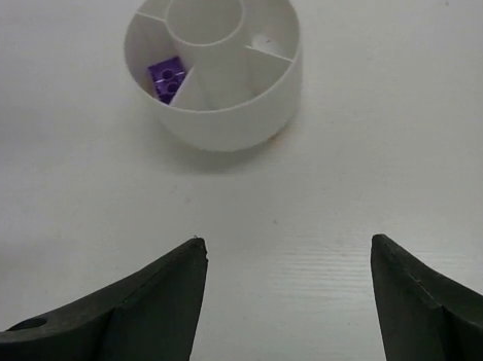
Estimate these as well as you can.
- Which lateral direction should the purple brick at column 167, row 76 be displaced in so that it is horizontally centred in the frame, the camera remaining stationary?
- Right.
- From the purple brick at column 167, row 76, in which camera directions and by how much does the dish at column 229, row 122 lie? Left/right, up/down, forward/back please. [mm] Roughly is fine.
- Right by 66 mm; down by 51 mm; back by 47 mm.
